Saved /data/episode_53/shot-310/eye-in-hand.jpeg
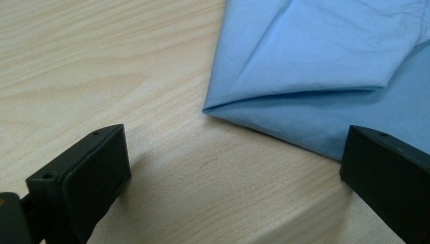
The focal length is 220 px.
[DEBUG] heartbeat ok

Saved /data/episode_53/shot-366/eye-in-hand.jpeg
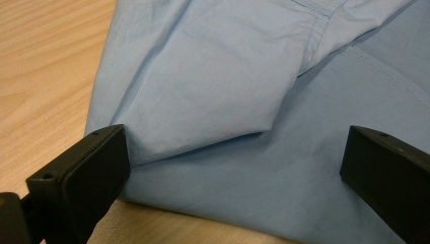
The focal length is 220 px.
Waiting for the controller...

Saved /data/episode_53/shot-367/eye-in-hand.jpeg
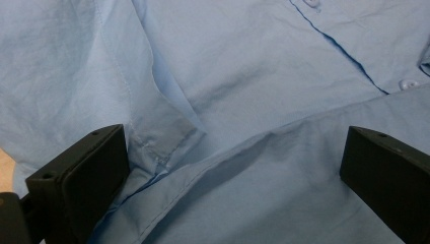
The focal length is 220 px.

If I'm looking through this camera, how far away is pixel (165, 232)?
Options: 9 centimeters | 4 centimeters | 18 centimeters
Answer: 9 centimeters
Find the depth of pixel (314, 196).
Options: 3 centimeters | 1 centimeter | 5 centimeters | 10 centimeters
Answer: 10 centimeters
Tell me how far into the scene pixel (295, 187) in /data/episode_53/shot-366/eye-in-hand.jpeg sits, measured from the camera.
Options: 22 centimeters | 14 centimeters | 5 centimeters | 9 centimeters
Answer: 9 centimeters
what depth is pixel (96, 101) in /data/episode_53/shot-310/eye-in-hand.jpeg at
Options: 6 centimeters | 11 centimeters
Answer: 11 centimeters
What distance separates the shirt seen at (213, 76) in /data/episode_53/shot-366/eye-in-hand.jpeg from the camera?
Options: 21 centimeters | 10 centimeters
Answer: 10 centimeters
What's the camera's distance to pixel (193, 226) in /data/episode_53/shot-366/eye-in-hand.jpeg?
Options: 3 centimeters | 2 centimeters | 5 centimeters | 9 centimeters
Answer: 9 centimeters
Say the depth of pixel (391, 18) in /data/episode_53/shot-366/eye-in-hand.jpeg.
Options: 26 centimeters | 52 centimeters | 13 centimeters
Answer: 13 centimeters
